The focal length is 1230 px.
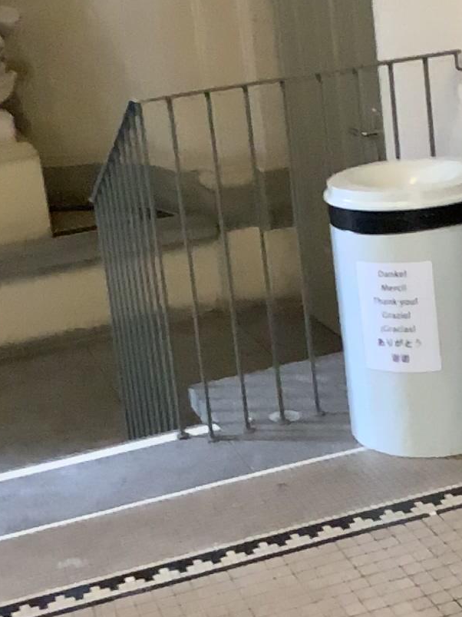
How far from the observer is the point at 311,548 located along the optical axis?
289 centimetres

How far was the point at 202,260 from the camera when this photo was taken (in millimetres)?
3449

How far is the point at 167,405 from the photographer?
3686mm

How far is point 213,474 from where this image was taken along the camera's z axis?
3361 mm

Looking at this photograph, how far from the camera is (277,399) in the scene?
3.71m

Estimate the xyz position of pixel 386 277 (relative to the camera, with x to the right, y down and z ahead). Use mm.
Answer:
(388, -76, 3066)

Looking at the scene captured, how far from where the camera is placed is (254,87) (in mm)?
3420

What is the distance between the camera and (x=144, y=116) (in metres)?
3.36

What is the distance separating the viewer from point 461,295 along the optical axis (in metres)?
3.16

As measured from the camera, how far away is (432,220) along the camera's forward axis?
3.06 meters

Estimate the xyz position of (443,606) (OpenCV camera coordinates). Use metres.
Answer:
(0.44, 0.61, 2.58)
